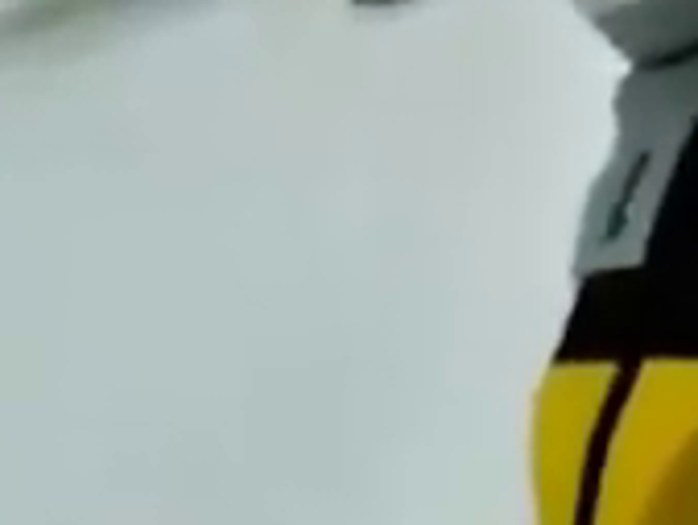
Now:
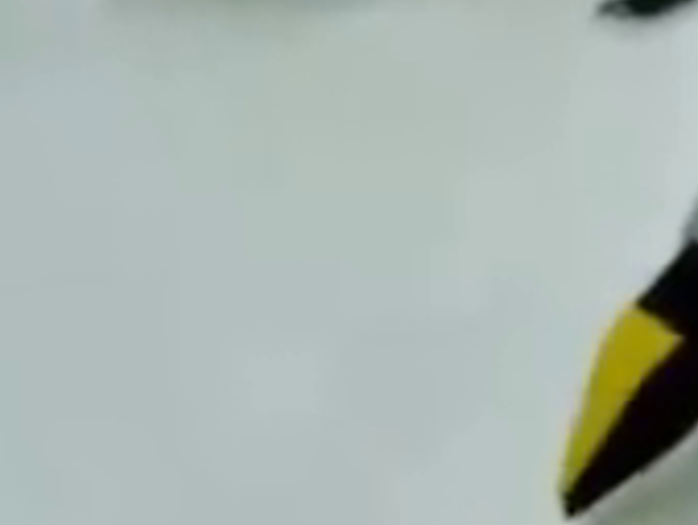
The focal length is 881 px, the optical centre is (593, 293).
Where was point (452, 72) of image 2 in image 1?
[190, 92]
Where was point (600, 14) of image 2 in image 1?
[354, 3]
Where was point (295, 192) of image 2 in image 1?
[17, 245]
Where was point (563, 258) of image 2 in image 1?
[234, 273]
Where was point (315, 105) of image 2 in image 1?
[58, 150]
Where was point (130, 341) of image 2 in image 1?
out of view
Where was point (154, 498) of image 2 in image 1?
out of view
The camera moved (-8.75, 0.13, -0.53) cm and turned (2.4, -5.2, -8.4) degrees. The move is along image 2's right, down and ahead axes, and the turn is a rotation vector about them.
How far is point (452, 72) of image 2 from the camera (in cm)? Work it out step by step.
In image 1: (190, 92)
Lens distortion: too large to triangulate
Estimated depth ≈ 47.7 cm
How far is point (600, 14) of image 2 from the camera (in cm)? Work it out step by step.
In image 1: (354, 3)
Lens distortion: too large to triangulate
Estimated depth ≈ 60.2 cm
